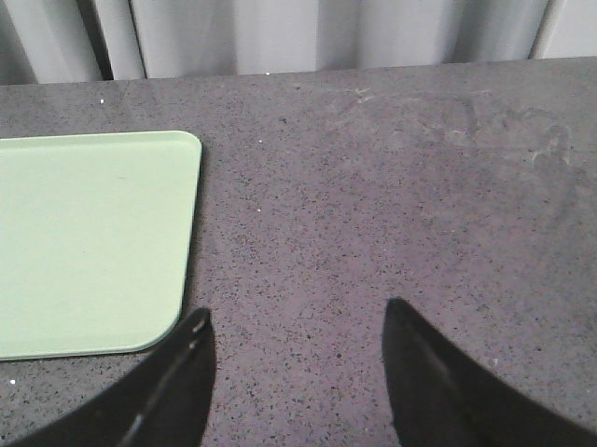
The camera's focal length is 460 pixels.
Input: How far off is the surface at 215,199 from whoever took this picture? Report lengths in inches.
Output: 18.0 in
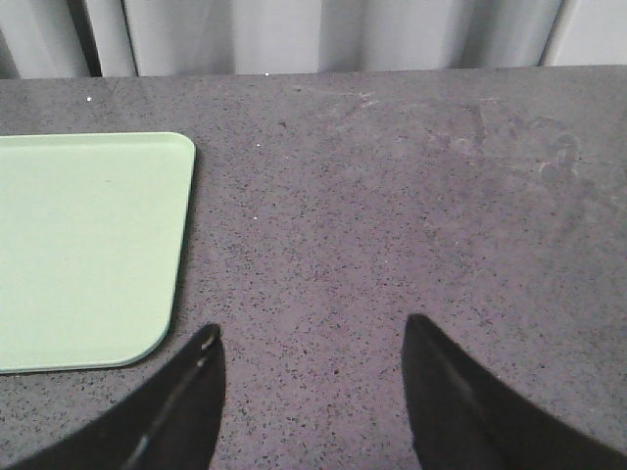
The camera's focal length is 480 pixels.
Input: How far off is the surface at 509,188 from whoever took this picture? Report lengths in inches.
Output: 18.7 in
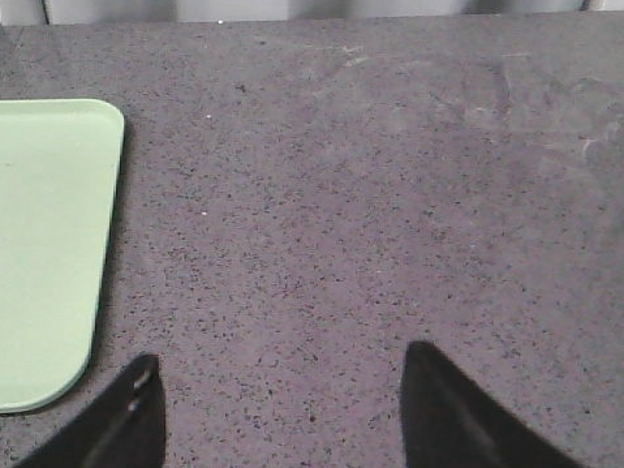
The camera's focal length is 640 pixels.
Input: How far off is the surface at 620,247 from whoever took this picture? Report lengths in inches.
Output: 17.2 in
